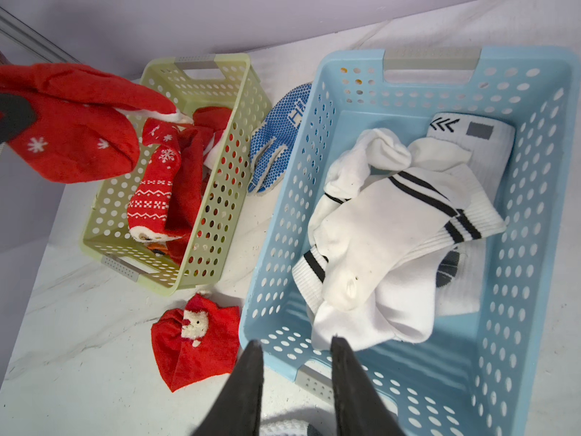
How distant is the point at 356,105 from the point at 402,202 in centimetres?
14.6

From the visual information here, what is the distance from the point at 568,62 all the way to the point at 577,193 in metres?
0.115

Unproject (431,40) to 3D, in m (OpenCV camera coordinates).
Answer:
(0.182, -0.213, 0.307)

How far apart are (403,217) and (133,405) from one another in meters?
0.444

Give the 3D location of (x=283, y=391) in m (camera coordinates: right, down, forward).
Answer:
(-0.009, 0.188, 0.289)

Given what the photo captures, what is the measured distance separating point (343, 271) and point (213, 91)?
0.346 meters

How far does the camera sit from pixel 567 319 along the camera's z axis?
21.1 cm

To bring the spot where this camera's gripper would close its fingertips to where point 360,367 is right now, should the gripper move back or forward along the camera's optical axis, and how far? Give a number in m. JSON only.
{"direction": "back", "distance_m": 0.018}

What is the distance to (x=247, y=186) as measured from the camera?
0.362 metres

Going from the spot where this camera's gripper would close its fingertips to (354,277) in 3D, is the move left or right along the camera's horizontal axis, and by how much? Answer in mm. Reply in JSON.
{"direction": "right", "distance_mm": 53}

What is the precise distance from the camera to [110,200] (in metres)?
0.384

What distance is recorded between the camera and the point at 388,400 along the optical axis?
0.660 ft

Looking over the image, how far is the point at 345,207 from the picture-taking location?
245mm

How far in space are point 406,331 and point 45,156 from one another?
0.315 meters

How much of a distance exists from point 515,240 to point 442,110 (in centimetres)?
14.8

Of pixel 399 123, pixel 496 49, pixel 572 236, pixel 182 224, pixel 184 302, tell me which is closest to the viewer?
pixel 496 49

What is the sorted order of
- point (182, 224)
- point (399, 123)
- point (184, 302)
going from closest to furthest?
point (399, 123) < point (182, 224) < point (184, 302)

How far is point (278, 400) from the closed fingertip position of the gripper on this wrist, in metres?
0.244

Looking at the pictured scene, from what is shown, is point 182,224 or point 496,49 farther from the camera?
point 182,224

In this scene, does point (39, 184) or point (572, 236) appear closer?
point (572, 236)

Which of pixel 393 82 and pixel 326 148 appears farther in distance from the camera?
pixel 326 148

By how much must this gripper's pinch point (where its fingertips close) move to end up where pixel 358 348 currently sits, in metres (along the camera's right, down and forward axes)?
(0.057, 0.057, 0.117)

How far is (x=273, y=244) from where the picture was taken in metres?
0.250

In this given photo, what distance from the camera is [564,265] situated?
218 mm

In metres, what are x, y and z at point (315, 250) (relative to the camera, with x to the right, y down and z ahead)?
(0.027, 0.033, 0.270)

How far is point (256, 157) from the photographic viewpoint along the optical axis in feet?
1.117

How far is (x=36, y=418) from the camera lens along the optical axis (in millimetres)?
438
